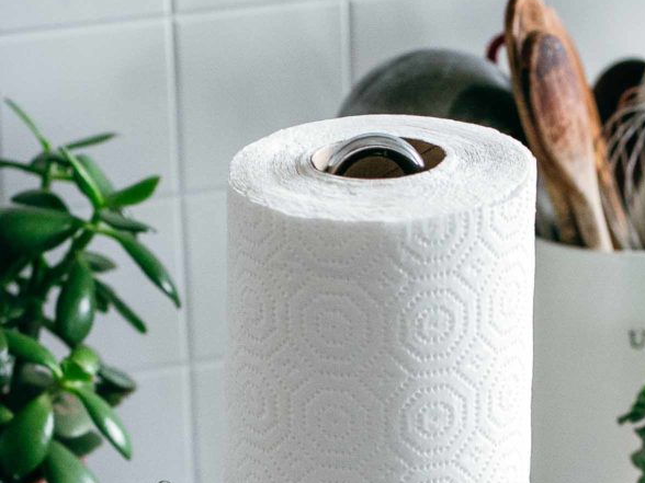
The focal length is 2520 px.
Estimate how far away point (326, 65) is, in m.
1.367
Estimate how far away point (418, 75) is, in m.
1.296
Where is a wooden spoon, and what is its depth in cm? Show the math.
Location: (566, 133)
Endpoints: (534, 32), (597, 249)
Span in pixels = √((597 − 534)² + (249 − 32)²) = 226 px
Actual span ≈ 11.3 cm
Depth = focal length × actual span / span in pixels = 2520 × 11.3 / 226 = 126.0 cm
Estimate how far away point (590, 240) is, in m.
1.294
